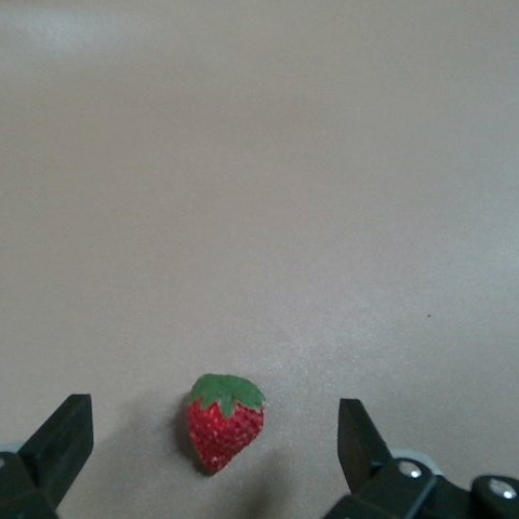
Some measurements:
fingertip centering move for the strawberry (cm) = right: 0, up: 1
